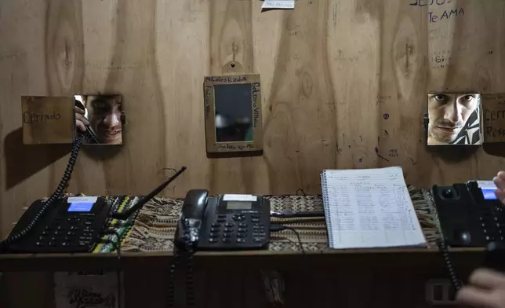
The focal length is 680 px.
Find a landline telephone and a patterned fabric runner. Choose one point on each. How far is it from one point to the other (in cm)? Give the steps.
Landline telephone: pixel (223, 221), depth ~ 145.0 cm
Patterned fabric runner: pixel (287, 240), depth ~ 142.7 cm
Gap in the image plane ~ 13.9 cm
Depth gap = 145.0 - 142.7 = 2.3 cm
Total distance = sqrt(gap in the image plane**2 + depth gap**2) = sqrt(13.9**2 + 2.3**2) = 14.1 cm
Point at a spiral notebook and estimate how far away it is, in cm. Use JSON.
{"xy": [369, 209], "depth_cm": 146.5}
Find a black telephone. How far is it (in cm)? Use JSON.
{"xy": [63, 225], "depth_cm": 146.2}
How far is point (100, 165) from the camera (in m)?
1.702
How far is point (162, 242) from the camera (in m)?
1.448
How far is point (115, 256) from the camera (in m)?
1.392
